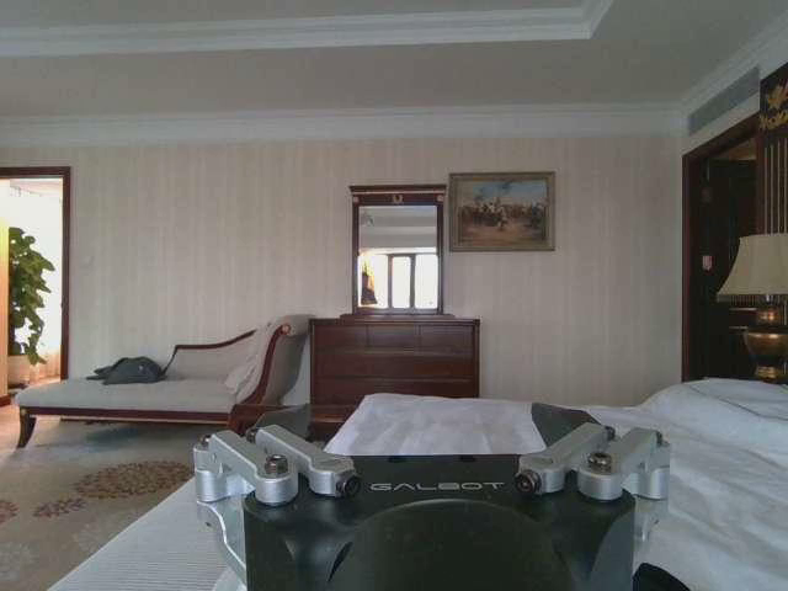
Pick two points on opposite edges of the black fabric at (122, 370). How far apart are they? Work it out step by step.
Physical span ≈ 51.5 cm
Edge pixels: (95, 372), (161, 368)
Span in the image = √((161 − 95)² + (372 − 368)²) = 66 px
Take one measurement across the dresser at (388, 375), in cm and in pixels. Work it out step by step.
Physical span ≈ 113.4 cm
Edge pixels: (312, 375), (478, 375)
Span in the image = 478 − 312 = 166 px
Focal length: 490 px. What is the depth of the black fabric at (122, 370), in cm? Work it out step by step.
Distance from the camera = focal length × physical span / span in the image = 490 × 51.5 / 66 = 382.3 cm
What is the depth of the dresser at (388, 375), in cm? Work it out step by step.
Distance from the camera = focal length × physical span / span in the image = 490 × 113.4 / 166 = 334.7 cm
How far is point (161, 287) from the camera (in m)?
3.868
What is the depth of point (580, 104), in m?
3.633
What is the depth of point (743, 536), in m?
0.757
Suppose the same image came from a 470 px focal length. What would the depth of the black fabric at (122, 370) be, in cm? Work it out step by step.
Distance from the camera = focal length × physical span / span in the image = 470 × 51.5 / 66 = 366.7 cm
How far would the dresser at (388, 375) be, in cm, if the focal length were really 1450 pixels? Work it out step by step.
Distance from the camera = focal length × physical span / span in the image = 1450 × 113.4 / 166 = 990.5 cm
